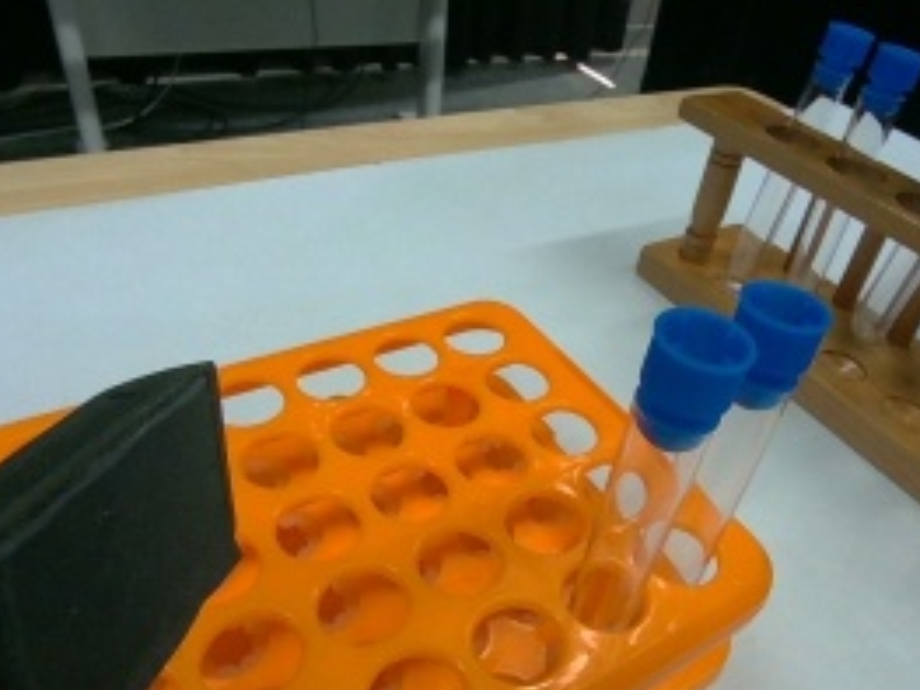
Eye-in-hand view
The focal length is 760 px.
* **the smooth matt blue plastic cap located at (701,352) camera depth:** 0.117 metres
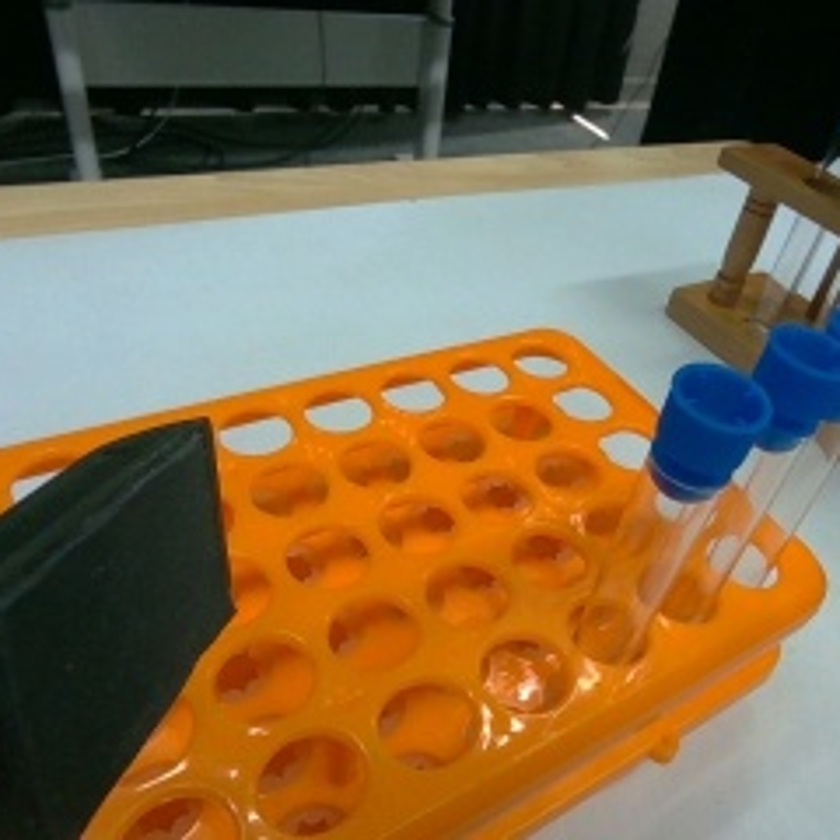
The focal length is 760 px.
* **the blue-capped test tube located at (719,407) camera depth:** 0.124 metres
